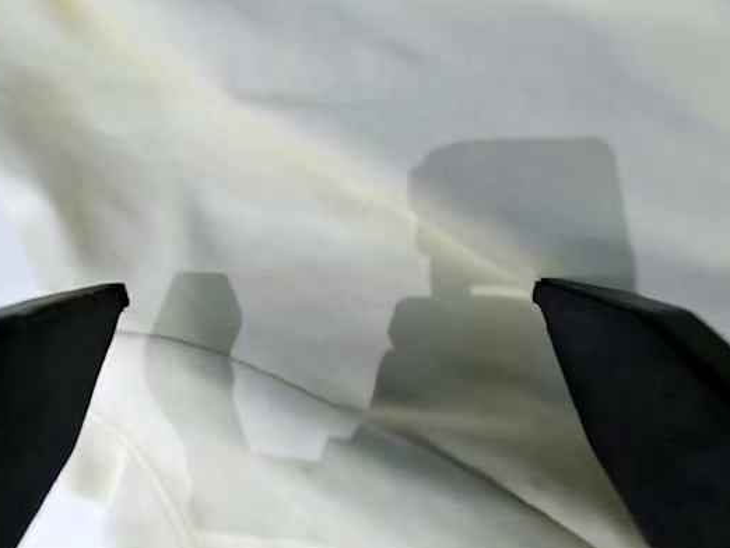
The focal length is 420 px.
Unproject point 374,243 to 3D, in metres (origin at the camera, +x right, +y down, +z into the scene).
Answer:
(0.002, -0.008, 0.115)

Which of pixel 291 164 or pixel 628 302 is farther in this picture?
pixel 291 164

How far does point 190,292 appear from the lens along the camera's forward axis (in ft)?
0.396

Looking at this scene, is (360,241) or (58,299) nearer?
(58,299)

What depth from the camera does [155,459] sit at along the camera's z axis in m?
0.114

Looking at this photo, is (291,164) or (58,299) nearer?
(58,299)

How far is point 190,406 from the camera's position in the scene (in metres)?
0.116

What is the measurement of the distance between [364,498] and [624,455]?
58 mm

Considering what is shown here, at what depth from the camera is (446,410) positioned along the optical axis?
10.4 centimetres

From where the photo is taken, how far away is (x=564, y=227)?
10.6 centimetres

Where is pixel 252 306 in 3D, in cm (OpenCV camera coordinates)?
(-3.2, 0.9, 12.0)

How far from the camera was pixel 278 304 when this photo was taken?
119mm

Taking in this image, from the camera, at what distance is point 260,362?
4.63 inches

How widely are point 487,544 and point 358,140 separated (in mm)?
105

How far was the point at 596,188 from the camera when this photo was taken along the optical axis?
0.107m

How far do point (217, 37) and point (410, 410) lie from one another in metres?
0.128

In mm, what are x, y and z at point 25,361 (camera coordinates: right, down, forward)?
(-55, 14, 68)

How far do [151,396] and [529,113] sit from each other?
0.130 m

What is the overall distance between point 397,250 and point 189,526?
0.090 metres

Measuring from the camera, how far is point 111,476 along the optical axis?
116mm

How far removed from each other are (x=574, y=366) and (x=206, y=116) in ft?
0.402
